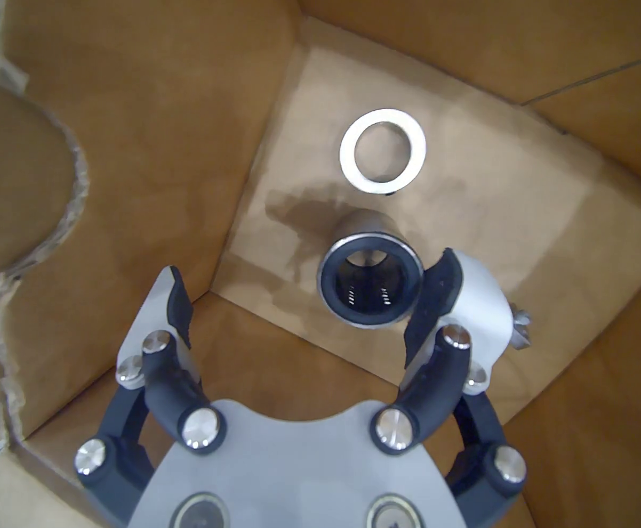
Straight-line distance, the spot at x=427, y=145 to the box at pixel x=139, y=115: fifteen centimetres.
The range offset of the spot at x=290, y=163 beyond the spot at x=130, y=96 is ten centimetres.
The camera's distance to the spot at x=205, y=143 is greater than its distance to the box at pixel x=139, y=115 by four centimetres.
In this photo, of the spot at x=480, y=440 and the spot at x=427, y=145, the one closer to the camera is the spot at x=480, y=440.
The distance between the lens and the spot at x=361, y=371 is twenty-two centimetres.
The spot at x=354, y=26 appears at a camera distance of thirteen centimetres.
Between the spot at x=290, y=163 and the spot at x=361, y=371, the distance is eighteen centimetres.
